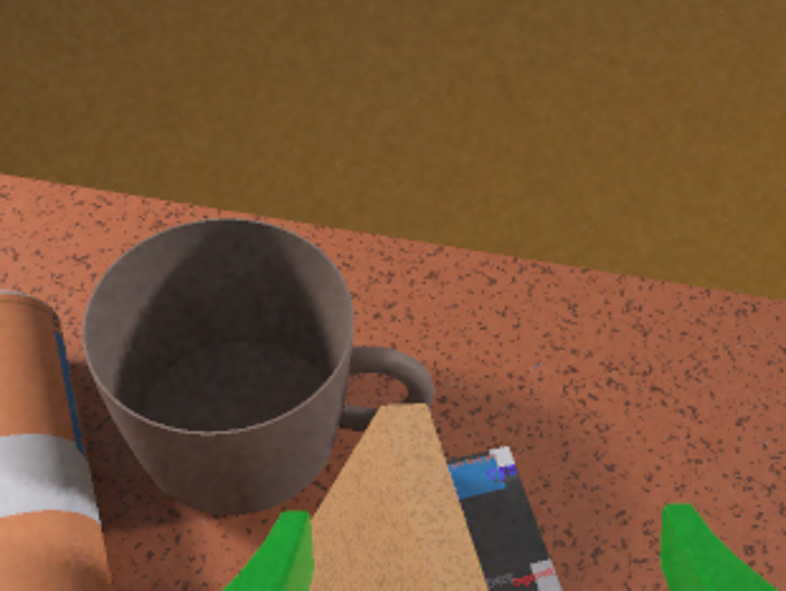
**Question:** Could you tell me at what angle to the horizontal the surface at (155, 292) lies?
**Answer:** Approx. 86 deg.

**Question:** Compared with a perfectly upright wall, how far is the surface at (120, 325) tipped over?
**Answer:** Approx. 3 deg.

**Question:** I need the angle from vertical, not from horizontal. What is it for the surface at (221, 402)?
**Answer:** Approx. 90 deg.

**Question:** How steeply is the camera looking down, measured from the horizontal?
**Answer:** Approx. 53 deg.

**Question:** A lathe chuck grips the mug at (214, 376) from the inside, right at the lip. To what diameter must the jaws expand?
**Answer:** Approx. 91 millimeters.

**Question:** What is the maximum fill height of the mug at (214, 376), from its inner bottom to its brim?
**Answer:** Approx. 74 millimeters.

